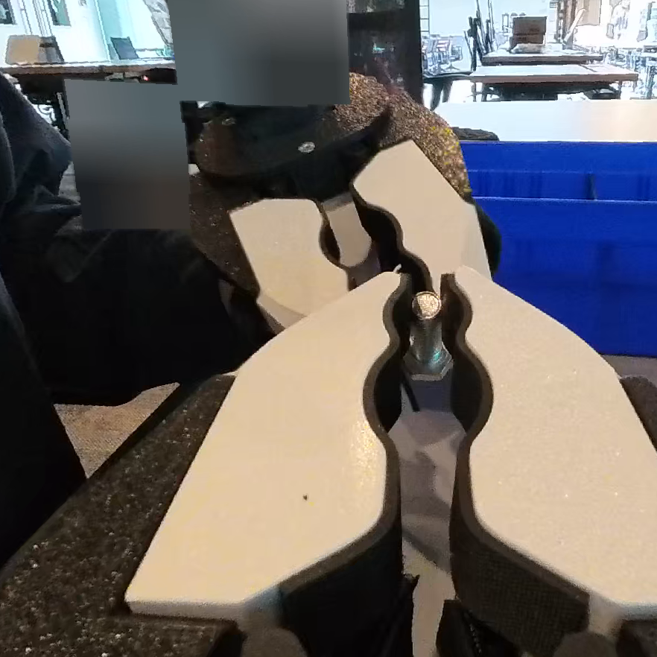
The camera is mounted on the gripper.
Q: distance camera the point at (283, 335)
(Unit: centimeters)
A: 11 centimeters.
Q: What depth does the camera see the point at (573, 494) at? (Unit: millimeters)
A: 70 millimeters.
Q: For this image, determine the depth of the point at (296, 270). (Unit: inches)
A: 7 inches.
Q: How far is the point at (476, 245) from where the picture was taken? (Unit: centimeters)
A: 17 centimeters.
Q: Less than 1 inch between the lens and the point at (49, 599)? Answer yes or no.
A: No.
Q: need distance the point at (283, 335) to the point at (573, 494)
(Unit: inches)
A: 2 inches.
